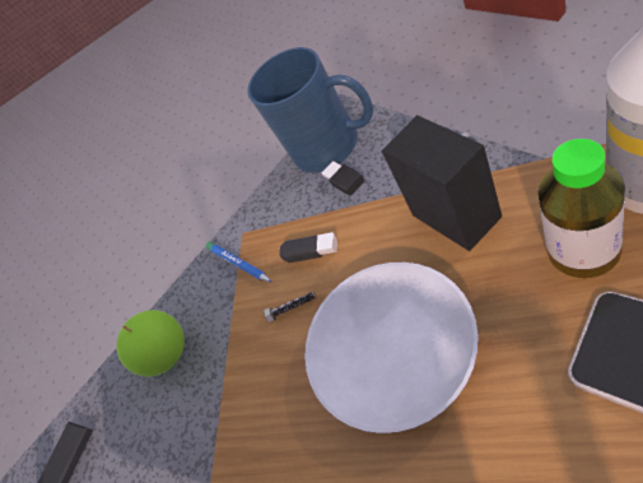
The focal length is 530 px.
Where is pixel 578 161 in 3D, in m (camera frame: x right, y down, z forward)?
(0.163, -0.051, 0.335)

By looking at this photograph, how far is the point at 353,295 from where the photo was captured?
468mm

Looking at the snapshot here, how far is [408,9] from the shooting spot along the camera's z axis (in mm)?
1834

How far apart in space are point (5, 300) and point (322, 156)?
1.778 m

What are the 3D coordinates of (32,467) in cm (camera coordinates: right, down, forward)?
(-29.6, 23.1, 53.9)

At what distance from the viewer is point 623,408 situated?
0.356 meters

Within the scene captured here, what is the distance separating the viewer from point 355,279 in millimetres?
466

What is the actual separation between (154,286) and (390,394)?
1323mm

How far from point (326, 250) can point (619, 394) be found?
26.7 cm

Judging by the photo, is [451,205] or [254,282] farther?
[254,282]

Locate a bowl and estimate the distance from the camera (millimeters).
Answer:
[391, 347], 442 millimeters

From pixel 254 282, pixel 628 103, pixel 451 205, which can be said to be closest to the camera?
pixel 628 103

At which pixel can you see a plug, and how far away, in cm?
[344, 177], 55.7 cm

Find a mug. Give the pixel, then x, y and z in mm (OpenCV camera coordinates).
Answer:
(310, 111), at (-11, -131, 527)

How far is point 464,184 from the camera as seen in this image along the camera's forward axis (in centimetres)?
40.4

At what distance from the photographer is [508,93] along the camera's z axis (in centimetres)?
144.6

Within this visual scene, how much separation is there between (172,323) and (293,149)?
0.725 feet

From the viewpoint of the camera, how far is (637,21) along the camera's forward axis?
139.7 cm

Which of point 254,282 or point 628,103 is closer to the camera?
point 628,103

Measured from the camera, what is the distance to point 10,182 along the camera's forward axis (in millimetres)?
2364
